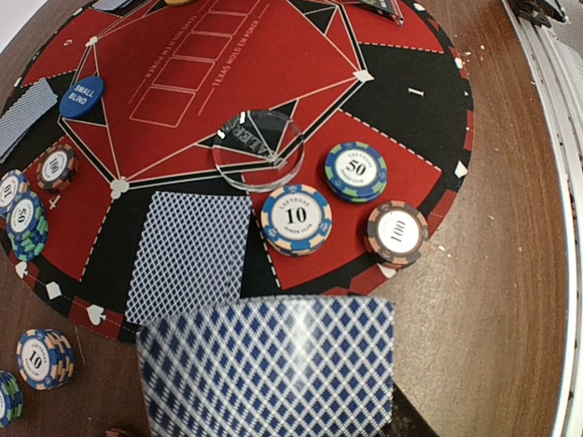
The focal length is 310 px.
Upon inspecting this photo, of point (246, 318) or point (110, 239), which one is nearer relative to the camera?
point (246, 318)

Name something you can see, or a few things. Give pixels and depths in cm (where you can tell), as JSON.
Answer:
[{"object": "clear disc", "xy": [257, 148]}, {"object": "blue small blind button", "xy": [81, 97], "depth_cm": 22.6}]

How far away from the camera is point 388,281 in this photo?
0.593 ft

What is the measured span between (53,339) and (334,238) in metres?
0.194

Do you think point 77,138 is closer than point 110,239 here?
No

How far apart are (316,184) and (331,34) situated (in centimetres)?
15.7

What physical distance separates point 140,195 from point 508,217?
0.265 metres

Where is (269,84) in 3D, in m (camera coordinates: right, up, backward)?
(-0.018, 0.104, -0.229)

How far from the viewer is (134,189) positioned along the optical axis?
0.649 ft

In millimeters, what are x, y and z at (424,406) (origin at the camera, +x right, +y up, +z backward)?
(80, -113, -154)

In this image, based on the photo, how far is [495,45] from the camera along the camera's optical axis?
0.270m

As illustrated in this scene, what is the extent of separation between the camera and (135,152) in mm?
208

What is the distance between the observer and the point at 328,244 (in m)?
0.186

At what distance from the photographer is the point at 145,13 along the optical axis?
10.76 inches

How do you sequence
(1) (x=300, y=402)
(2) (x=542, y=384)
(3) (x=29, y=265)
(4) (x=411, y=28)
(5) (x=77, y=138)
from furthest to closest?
1. (4) (x=411, y=28)
2. (5) (x=77, y=138)
3. (3) (x=29, y=265)
4. (2) (x=542, y=384)
5. (1) (x=300, y=402)

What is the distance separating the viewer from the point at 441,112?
0.737 ft

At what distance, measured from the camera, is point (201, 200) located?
0.636 ft

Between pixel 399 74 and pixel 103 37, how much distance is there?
0.306 metres
